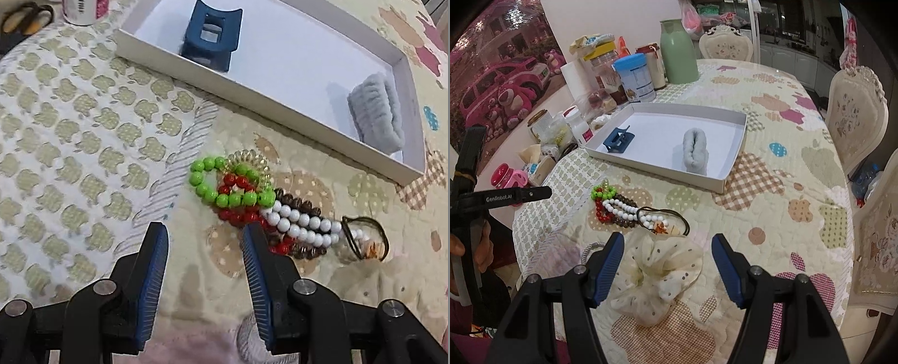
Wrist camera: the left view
The distance separating the point at (260,116) and the white tray at (255,102) is roughly 23 millimetres.
The straight-line distance between the charm at (367,239) and the point at (83,273) is 237 millimetres.
For the point at (198,213) versus the grey scrunchie at (377,115), closer to the camera is the point at (198,213).
Looking at the point at (109,71) and the point at (83,273), what sits nearer the lens is the point at (83,273).
